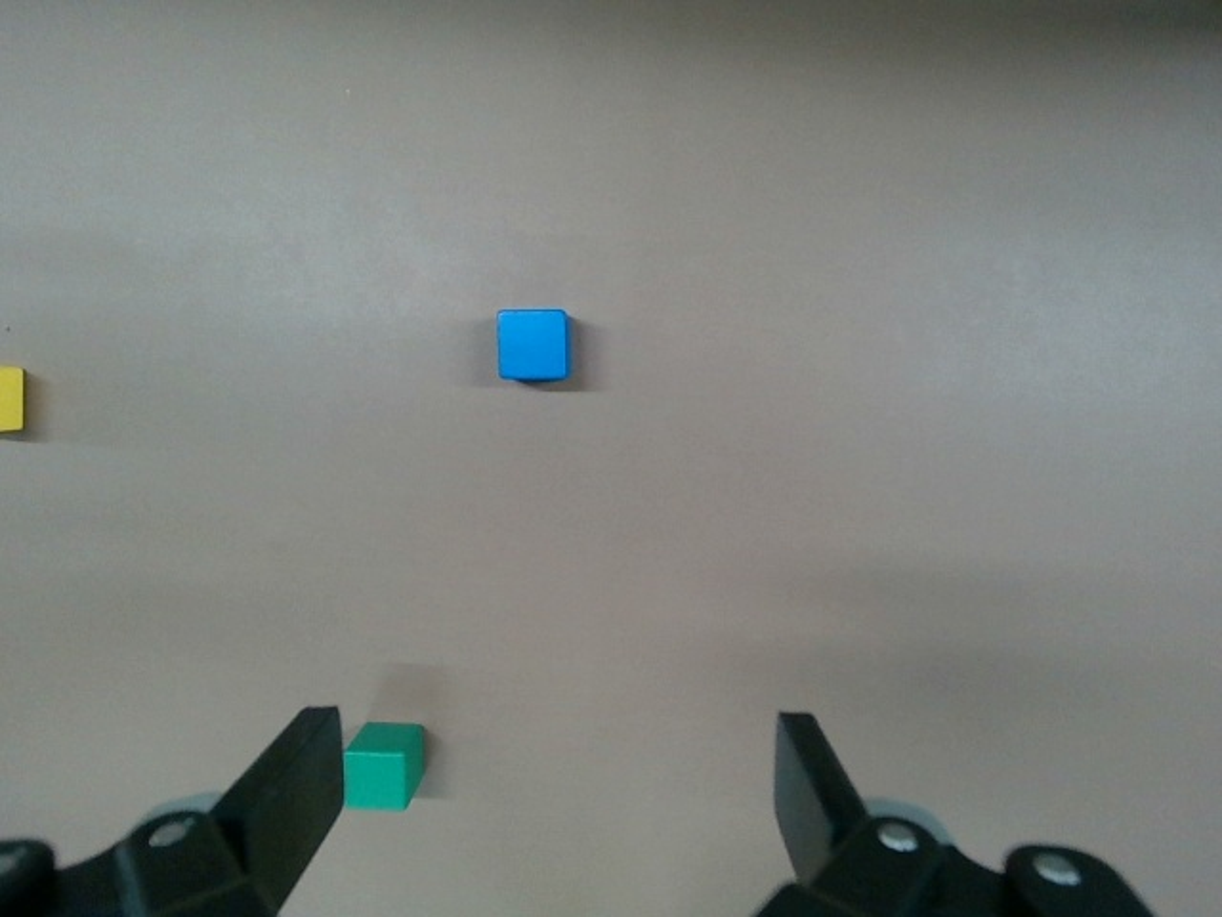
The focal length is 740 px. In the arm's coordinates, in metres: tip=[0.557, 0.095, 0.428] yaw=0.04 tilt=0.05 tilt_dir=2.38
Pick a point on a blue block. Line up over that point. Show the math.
Blue block: at (531, 335)
Spot straight below the gripper: (614, 491)
Gap right in the image: about -0.057 m
Gap up in the image: about 0.120 m
Image right, in the arm's axes = (cos(yaw), sin(yaw)) = (cos(0.04), sin(0.04)) = (0.999, 0.040)
Image up, in the arm's axes = (-sin(yaw), cos(yaw)) = (-0.040, 0.999)
Move = gap right * image right + gap up * image up = -0.057 * (0.999, 0.040) + 0.120 * (-0.040, 0.999) = (-0.062, 0.118) m
Target = tip + move = (0.557, 0.095) + (-0.062, 0.118) = (0.495, 0.213) m
Length of the move = sqrt((-0.062)^2 + 0.118^2) = 0.133 m
Lined up already (within 0.02 m)? 0.133 >= 0.02, so no
